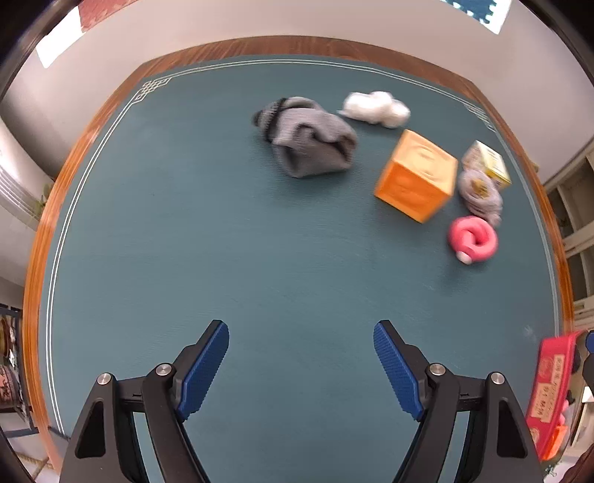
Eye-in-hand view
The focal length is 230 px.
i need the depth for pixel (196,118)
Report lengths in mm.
232
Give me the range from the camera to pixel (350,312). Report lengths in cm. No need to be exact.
17
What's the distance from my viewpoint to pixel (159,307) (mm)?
164
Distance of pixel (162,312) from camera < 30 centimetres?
yes
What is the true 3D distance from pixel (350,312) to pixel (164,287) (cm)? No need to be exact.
16
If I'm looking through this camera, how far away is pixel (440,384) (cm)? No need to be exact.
6
